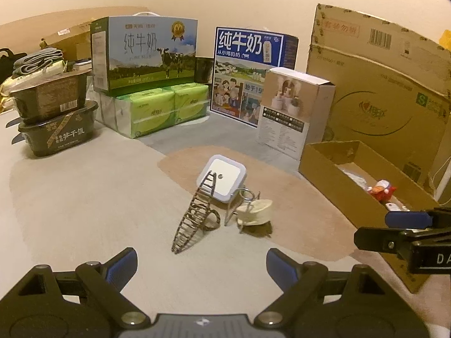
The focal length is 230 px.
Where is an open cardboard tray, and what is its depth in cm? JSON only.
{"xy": [328, 171], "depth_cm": 37.0}
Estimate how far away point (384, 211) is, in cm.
26.8
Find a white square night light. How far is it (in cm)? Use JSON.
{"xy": [224, 181], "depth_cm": 34.5}
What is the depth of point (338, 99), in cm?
47.4
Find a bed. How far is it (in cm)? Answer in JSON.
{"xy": [83, 209], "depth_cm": 32.4}
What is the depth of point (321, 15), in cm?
39.5
